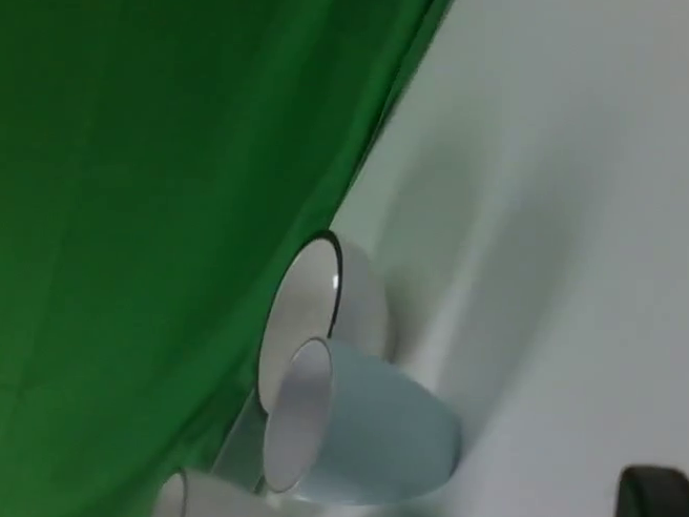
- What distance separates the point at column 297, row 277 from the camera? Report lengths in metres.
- about 0.583m
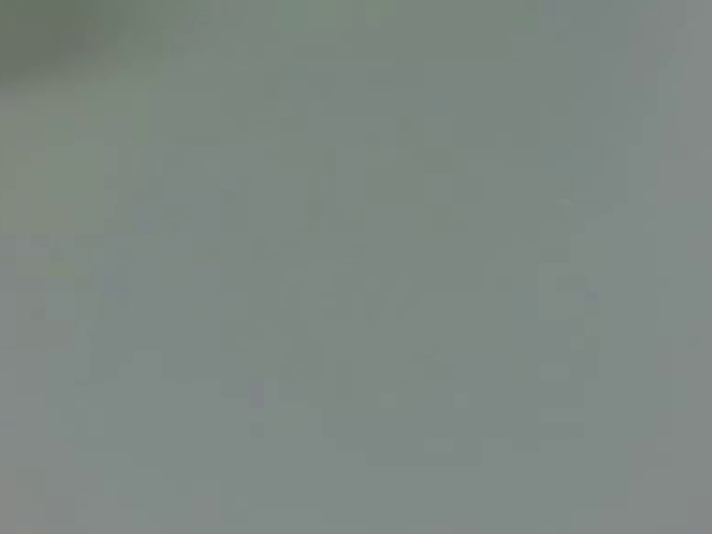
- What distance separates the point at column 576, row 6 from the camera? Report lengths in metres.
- about 0.537m
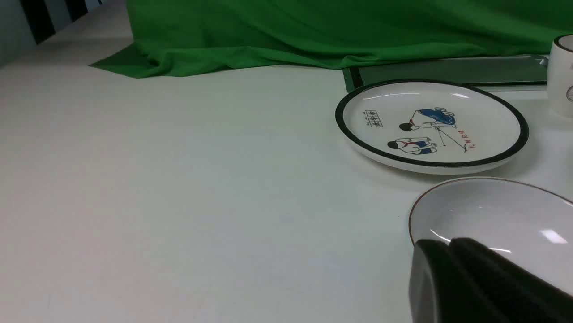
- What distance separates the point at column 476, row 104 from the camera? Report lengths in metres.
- about 0.457m
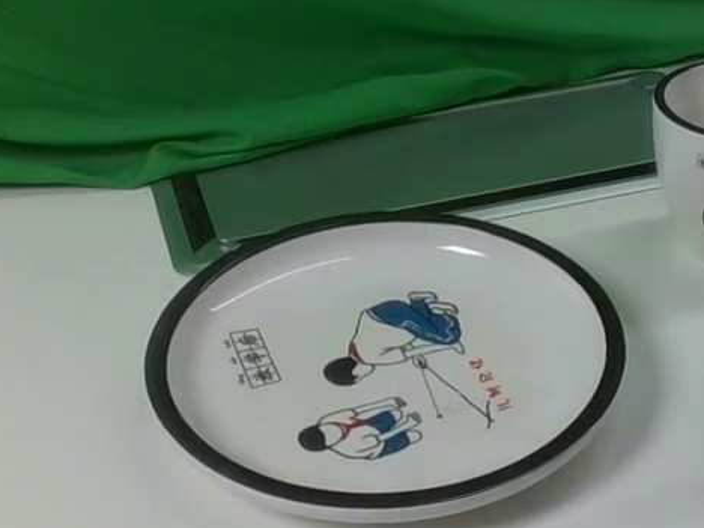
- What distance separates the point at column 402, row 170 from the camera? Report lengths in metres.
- about 0.694m
